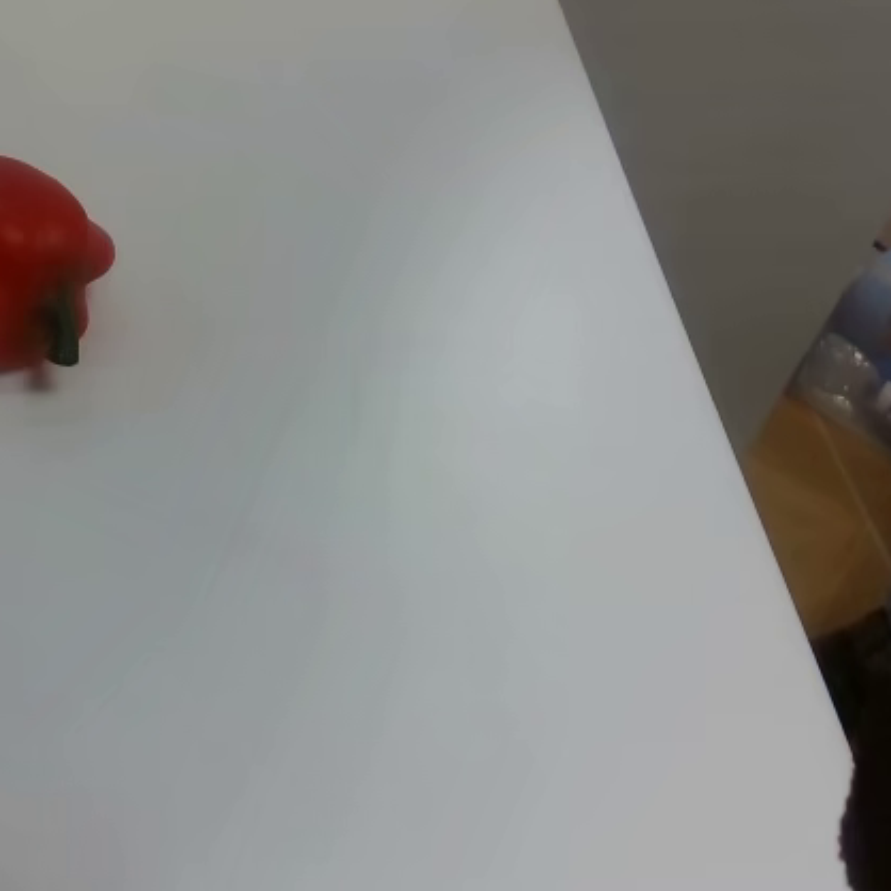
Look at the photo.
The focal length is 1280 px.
- Is the gripper more to the left than the pepper near (3,256) is? Yes or no?
- No.
- Depth estimate for the pepper near (3,256), please. Round it.
- 40 centimetres.
